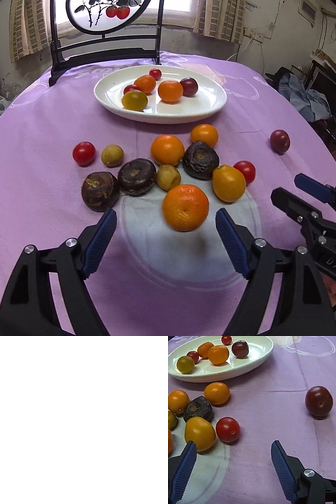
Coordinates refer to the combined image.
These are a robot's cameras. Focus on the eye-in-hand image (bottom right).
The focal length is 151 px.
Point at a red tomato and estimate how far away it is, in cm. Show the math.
Position in the image: (228, 428)
Edges: (222, 418), (234, 442)
Apparent size = √((234 − 222)² + (442 − 418)²) = 27 px
Actual size ≈ 3.2 cm
Depth = focal length × actual size / apparent size = 151 × 3.2 / 27 = 17.9 cm
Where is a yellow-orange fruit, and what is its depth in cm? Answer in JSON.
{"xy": [199, 433], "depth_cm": 16.1}
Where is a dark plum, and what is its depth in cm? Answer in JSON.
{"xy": [318, 400], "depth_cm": 17.0}
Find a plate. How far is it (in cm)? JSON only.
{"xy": [209, 378], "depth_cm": 24.4}
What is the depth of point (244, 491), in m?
0.13
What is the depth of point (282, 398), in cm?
22.3
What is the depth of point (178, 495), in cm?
6.9
